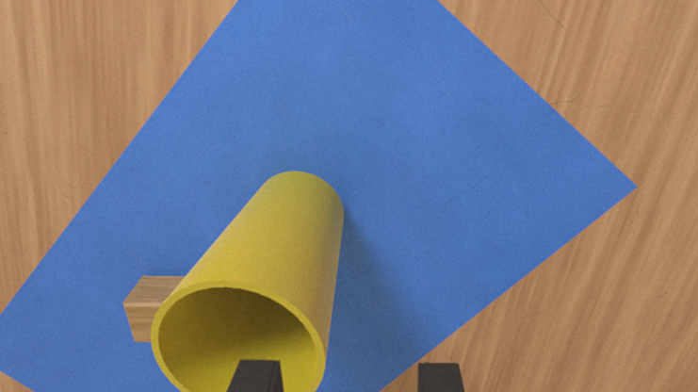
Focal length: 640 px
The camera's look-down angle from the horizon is 60°.
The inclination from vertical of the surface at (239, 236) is 5°.
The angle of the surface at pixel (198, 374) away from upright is 6°.
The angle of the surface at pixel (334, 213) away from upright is 6°.
